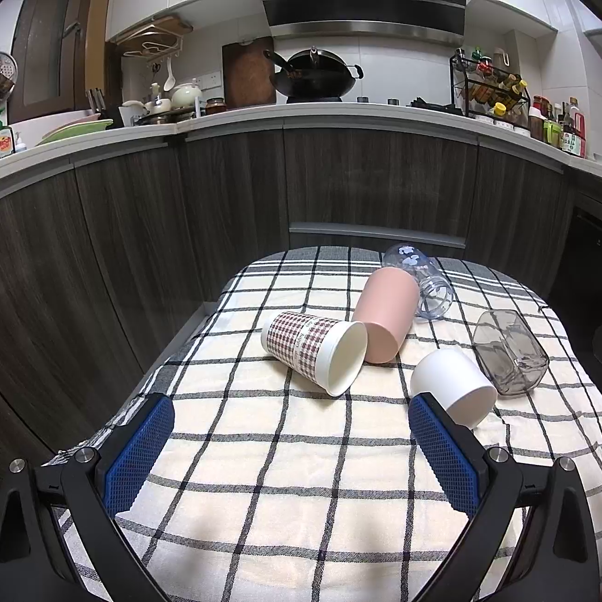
In standard image pixel coordinates, would the check x(the plaid paper cup at (x=326, y=350)) < x(the white cup at (x=447, y=375)) pass? Answer in JSON.
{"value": "yes"}

Which way should the gripper drift, right or left, to steer clear of the white cup at (x=447, y=375)? Answer in JSON.
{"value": "left"}

